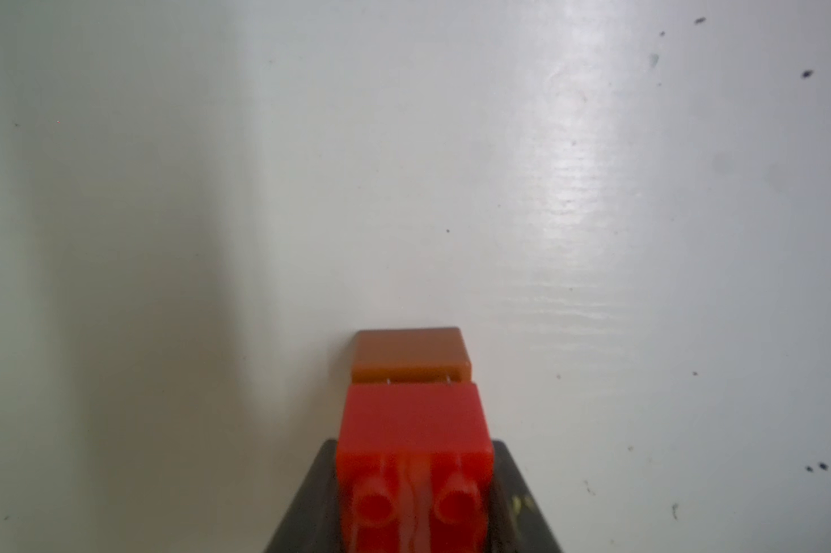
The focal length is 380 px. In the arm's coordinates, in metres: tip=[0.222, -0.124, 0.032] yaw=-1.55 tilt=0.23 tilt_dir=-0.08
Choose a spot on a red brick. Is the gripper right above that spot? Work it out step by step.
Red brick: pixel (413, 424)
Going straight down, the gripper lands at: (414, 459)
Error right in the image: about 0.000 m
Error up in the image: about 0.019 m
Image right, in the arm's axes = (cos(yaw), sin(yaw)) = (cos(-1.55), sin(-1.55)) = (0.021, -1.000)
Image up, in the arm's axes = (-sin(yaw), cos(yaw)) = (1.000, 0.021)
Move = error right * image right + error up * image up = 0.000 * (0.021, -1.000) + 0.019 * (1.000, 0.021) = (0.019, 0.000) m
New position = tip + move = (0.222, -0.124) + (0.019, 0.000) = (0.241, -0.124) m
Distance to move = sqrt(0.019^2 + 0.000^2) = 0.019 m
Lined up (within 0.02 m)? 0.019 < 0.02, so yes
